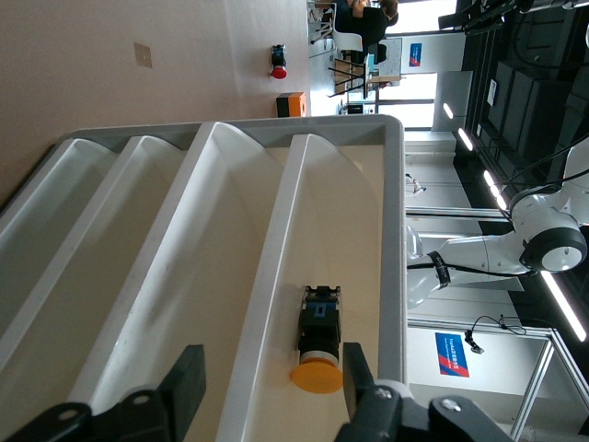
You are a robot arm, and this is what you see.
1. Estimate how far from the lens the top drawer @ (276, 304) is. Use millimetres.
190mm
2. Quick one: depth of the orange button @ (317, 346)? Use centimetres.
22.2cm
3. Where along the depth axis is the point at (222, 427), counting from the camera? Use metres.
0.151m
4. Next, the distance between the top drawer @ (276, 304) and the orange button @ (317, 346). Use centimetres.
5.2cm
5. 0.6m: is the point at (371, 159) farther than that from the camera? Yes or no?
no
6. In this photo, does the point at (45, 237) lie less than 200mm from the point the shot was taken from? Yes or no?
no
